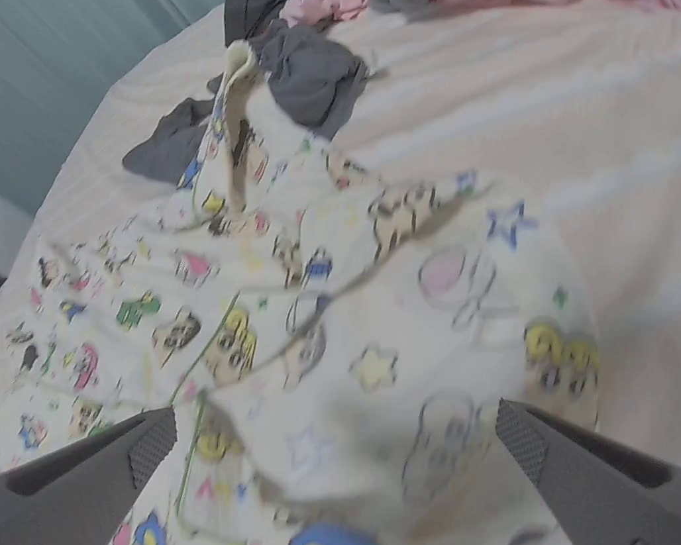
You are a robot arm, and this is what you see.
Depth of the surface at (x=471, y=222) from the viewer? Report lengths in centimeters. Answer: About 16.6cm.
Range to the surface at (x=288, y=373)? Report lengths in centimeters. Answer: Around 18.3cm.
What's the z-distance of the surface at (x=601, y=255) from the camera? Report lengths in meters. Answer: About 0.140m from the camera.
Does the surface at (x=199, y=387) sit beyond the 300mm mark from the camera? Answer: No.
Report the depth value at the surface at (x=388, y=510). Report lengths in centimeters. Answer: It's 13.2cm away.
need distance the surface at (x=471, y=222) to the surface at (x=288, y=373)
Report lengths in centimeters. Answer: Roughly 12.4cm.
